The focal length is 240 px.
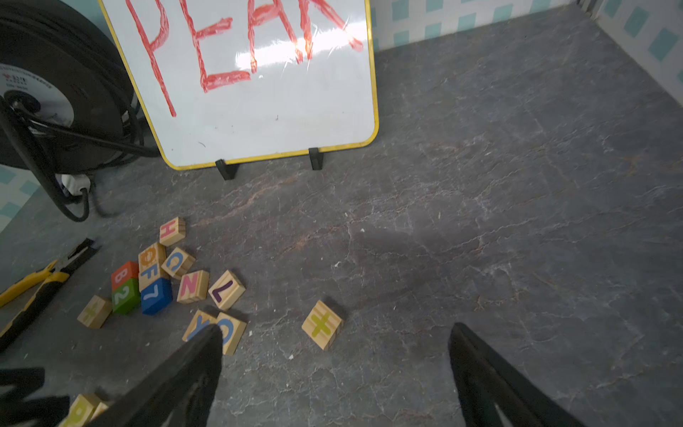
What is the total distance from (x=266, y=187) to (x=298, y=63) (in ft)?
0.541

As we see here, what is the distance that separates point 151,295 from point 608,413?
0.441 metres

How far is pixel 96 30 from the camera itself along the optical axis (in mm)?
419

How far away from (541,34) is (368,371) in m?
0.516

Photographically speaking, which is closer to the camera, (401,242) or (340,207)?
(401,242)

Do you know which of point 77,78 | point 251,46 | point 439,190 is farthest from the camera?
point 77,78

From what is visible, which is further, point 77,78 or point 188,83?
point 77,78

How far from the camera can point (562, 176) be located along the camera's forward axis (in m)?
0.256

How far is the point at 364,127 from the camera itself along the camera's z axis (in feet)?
1.052

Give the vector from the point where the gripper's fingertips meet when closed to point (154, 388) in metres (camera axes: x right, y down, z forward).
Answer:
(-0.046, -0.008, -0.035)

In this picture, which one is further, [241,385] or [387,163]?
[387,163]

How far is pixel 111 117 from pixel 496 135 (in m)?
0.602

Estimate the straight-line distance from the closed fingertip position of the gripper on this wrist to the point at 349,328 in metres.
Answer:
0.152

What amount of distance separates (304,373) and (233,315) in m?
0.104

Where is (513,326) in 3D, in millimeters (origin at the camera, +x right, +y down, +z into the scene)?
(151, 95, 202)

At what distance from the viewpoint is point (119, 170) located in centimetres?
50.0

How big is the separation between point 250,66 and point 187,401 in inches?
13.51

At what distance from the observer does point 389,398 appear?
199 mm

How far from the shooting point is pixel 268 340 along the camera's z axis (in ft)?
0.812

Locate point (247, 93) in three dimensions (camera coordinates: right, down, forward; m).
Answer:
(-0.123, -0.147, 0.332)

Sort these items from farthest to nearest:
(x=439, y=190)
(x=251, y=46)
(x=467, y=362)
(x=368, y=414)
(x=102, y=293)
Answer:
(x=102, y=293) → (x=251, y=46) → (x=439, y=190) → (x=368, y=414) → (x=467, y=362)

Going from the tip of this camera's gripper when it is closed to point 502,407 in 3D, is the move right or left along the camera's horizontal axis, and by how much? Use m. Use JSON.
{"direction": "right", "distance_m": 0.044}

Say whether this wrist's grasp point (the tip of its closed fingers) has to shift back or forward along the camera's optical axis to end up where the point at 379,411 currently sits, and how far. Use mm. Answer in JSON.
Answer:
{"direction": "forward", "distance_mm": 101}

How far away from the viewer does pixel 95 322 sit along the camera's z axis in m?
0.306

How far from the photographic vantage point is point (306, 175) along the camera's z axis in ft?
1.163

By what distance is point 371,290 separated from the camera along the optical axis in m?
0.247

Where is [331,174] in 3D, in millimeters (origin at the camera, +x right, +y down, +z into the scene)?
(-7, -44, 343)
